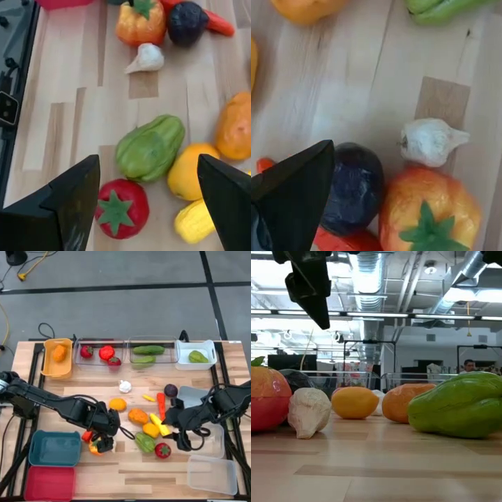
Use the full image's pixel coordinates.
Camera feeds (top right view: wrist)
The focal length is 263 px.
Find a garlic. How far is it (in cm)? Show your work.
Position in the image: (431, 141)
Endpoints: (400, 132), (454, 148)
Apparent size = √((454 − 400)² + (148 − 132)²) = 56 px
Actual size ≈ 4.7 cm
Depth = focal length × actual size ÷ apparent size = 263 × 4.7 ÷ 56 = 22.1 cm
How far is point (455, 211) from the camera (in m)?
0.183
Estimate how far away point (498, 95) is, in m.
0.249
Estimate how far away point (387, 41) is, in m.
0.239
